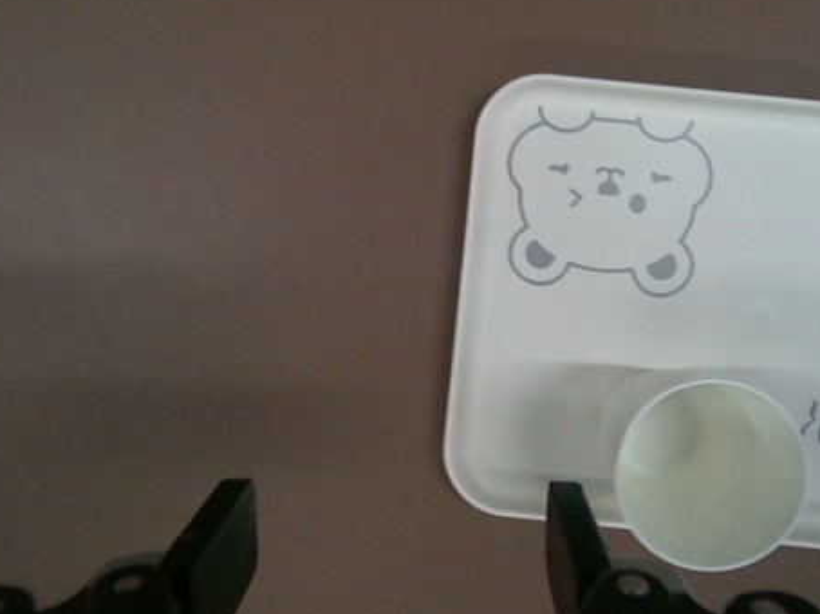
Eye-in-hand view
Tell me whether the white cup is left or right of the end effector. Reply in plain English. The white cup lies to the gripper's right.
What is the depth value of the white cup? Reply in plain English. The camera sees the white cup at a depth of 36 centimeters.
